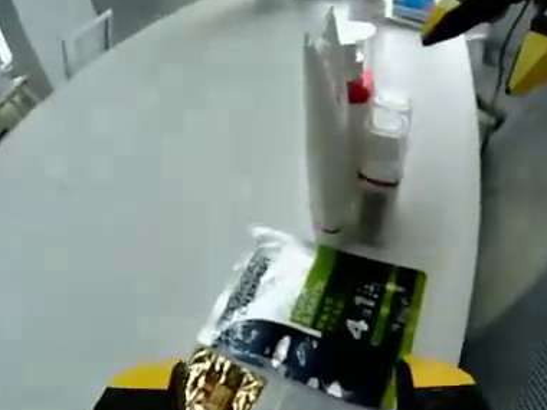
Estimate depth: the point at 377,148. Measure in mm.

177 millimeters.

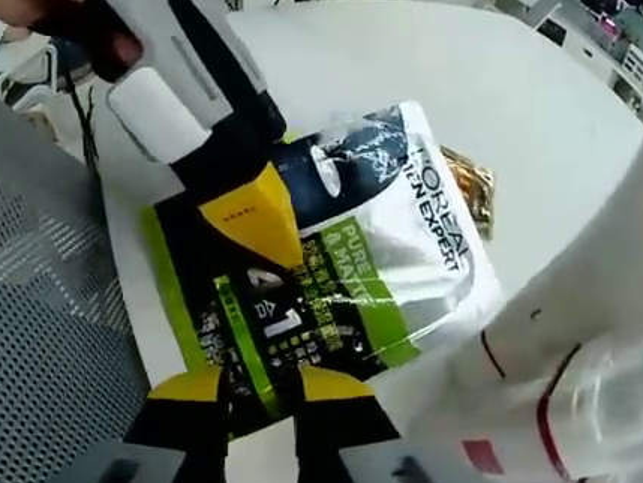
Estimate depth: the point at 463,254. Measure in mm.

152 millimeters.

